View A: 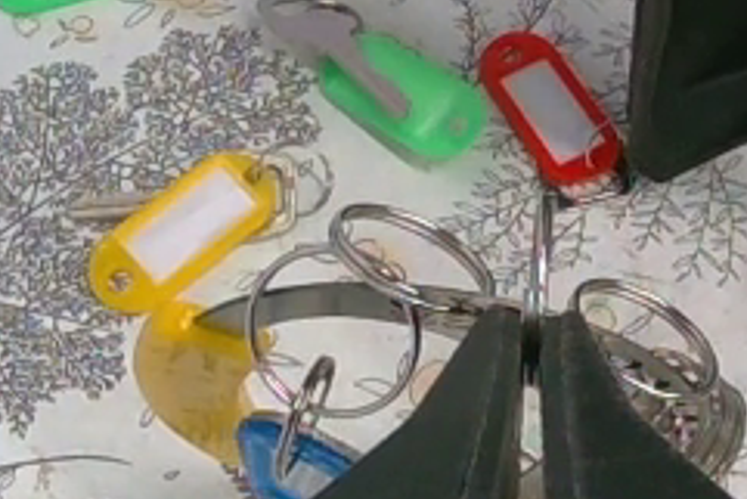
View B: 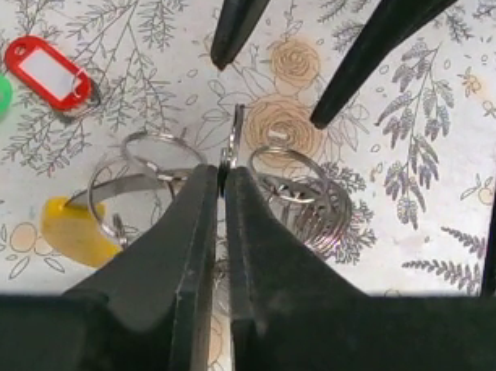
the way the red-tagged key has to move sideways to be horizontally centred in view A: left.
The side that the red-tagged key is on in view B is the left.
